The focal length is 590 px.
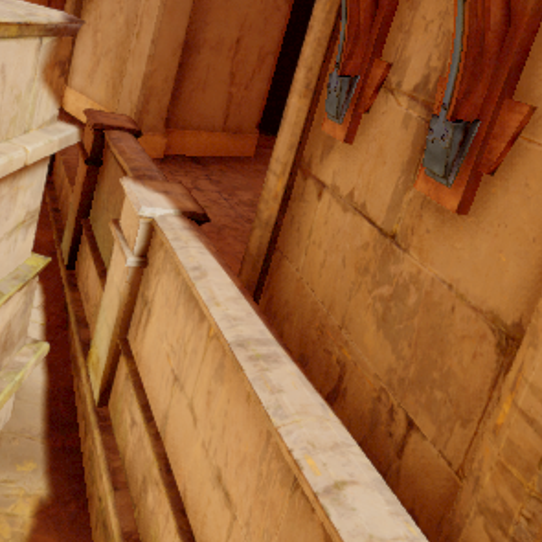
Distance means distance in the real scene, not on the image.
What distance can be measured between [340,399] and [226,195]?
6.20 m

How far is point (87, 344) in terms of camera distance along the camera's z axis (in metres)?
5.87

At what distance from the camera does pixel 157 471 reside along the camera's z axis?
4.07 m

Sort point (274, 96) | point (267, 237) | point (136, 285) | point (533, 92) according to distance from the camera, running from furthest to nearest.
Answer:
point (274, 96) → point (136, 285) → point (267, 237) → point (533, 92)

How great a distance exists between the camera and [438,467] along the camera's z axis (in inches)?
104

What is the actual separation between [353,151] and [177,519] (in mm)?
2298

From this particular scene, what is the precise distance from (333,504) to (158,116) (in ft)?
27.1

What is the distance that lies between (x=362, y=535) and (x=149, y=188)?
3.23 metres

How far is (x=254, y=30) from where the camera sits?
1033cm

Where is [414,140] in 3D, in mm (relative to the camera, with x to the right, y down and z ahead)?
(699, -656, 2870)

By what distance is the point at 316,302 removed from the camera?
3.63 m

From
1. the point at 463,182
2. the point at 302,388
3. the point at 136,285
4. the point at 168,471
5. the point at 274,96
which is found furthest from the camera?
the point at 274,96

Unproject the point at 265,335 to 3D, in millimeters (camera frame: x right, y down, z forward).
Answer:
(-41, 315, 3338)

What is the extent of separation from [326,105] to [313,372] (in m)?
1.56

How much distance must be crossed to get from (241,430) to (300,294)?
100cm

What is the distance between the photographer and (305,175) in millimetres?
3877

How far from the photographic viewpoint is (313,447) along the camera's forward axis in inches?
104

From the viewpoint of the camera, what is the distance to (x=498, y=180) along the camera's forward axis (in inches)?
93.9

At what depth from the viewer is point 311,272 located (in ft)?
12.2

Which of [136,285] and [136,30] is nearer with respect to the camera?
[136,285]

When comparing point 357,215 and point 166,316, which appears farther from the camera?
point 166,316

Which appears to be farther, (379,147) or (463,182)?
(379,147)

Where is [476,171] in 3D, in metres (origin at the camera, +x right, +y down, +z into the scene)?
(0.84, -0.42, 2.44)
